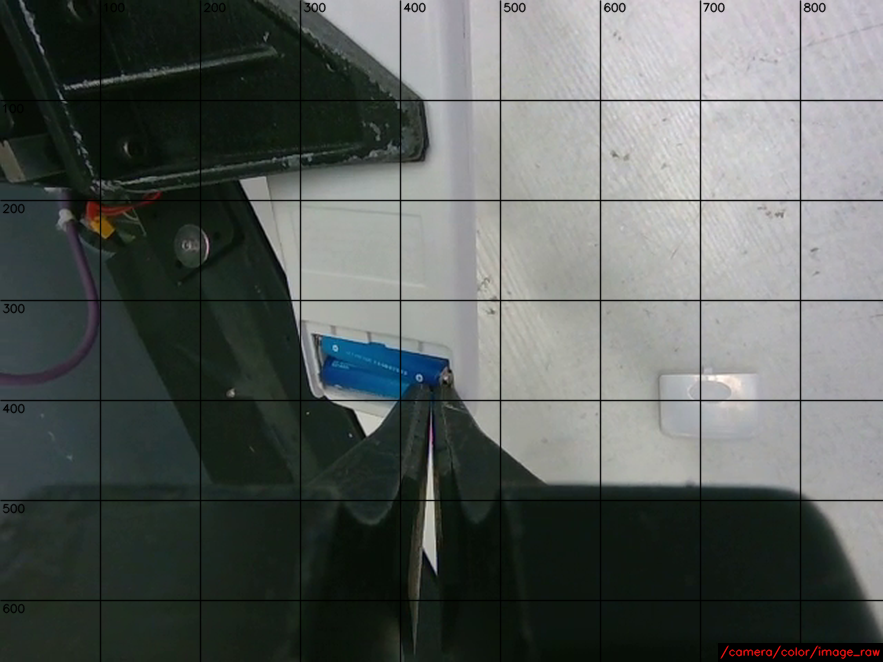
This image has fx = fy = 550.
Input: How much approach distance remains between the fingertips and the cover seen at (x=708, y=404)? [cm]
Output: Approximately 7 cm.
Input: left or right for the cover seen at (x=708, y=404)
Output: Right.
